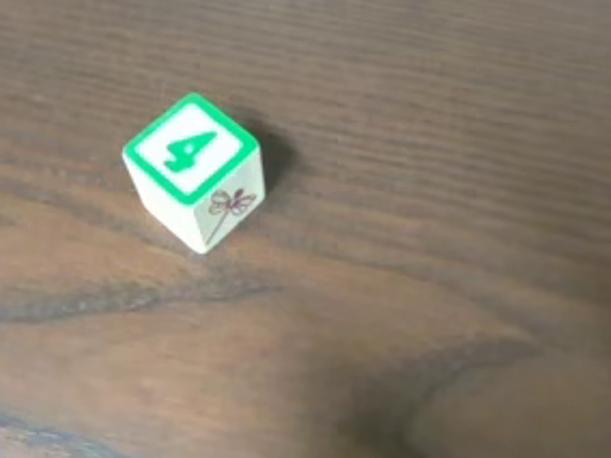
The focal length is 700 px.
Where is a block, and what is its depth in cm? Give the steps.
Pixel: (192, 158)
Opposite edges: (154, 123), (243, 219)
Apparent size = sqrt((243 - 154)**2 + (219 - 123)**2) = 131 px
True size ~ 4.0 cm
Distance from the camera = focal length * true size / apparent size = 700 * 4.0 / 131 = 21.4 cm
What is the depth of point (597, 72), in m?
0.25
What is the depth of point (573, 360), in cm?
20.5
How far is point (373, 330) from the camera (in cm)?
20.8
